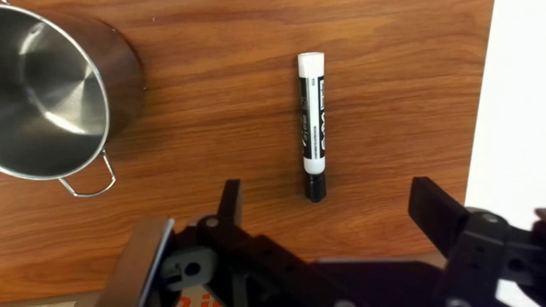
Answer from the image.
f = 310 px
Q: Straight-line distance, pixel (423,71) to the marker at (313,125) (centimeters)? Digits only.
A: 9.6
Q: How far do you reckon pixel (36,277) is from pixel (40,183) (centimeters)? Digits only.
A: 10.4
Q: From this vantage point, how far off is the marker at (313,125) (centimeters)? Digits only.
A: 24.6
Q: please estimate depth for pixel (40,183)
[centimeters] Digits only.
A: 26.3
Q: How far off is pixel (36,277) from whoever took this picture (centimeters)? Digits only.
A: 29.8
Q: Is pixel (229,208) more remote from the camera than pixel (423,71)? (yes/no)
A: No.
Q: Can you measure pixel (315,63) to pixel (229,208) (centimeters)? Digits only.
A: 14.3
